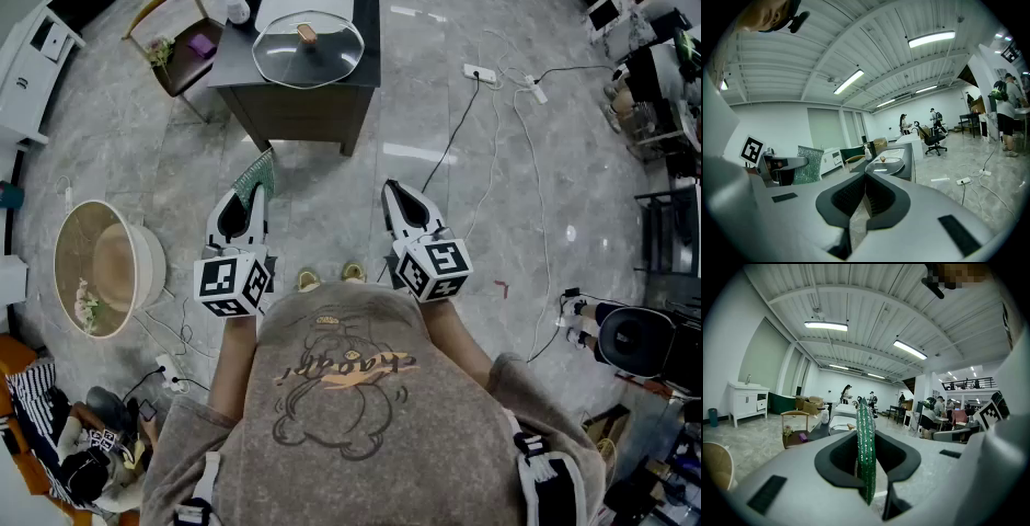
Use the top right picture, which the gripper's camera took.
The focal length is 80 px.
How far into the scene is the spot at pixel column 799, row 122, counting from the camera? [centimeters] 221.6
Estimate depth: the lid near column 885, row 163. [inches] 23.1
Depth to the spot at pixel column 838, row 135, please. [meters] 3.625
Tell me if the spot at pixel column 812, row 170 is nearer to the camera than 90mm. No
